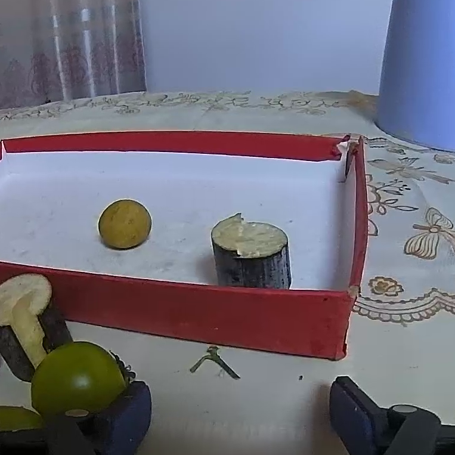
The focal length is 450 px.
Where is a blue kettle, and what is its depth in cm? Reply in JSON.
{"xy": [454, 48], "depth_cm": 36.8}
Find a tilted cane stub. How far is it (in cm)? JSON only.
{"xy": [24, 325], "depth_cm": 16.1}
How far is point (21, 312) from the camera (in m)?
0.164
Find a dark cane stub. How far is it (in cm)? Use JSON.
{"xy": [251, 255], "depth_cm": 19.3}
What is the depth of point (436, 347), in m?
0.187
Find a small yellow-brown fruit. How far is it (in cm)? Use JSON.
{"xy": [124, 224], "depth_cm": 24.5}
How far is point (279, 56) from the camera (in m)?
1.083
